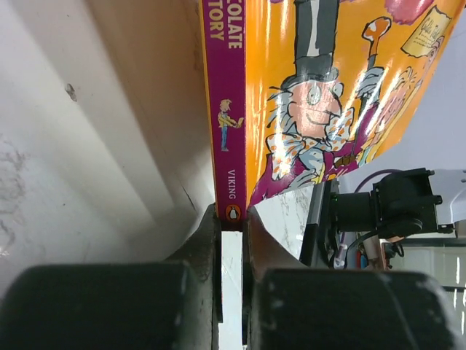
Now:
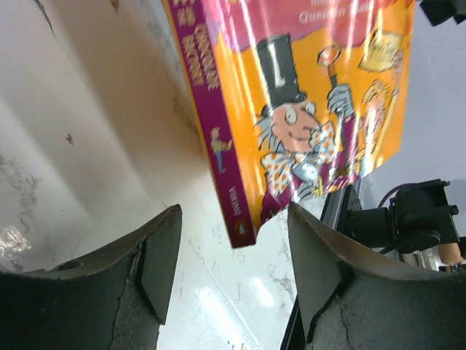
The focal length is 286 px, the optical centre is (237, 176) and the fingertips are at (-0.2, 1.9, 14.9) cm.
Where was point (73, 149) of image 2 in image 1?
[75, 106]
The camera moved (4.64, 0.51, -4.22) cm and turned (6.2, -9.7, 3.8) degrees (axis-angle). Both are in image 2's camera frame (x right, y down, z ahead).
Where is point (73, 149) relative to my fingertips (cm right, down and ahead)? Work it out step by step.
Same point in image 1: (75, 106)
Lens distortion: small
Without the rotation = (75, 106) rotated by (-6.2, 9.7, -3.8) degrees = (133, 150)
Disparity in x = 133 - 73 = 60 px
Pixels from centre = 133 - 237 = -104 px
Depth = (focal length × move right - pixels from centre × move ahead) / disparity = (286 × 4.64 - (-104) × (-4.22)) / 60 = (1327.04 - 438.88) / 60 = 888.16 / 60 = 14.8 cm
Right of the camera = (x - centre x) × depth / focal length = (73 - 237) × 14.8 / 286 = -8.5 cm
Down from the camera = (y - centre y) × depth / focal length = (149 - 176) × 14.8 / 286 = -1.4 cm
Offset = (right, down, depth) - fingertips = (-8.5, -1.4, 14.8) - (-0.2, 1.9, 14.9) = (-8.3, -3.3, -0.1) cm
Between the fingers? no
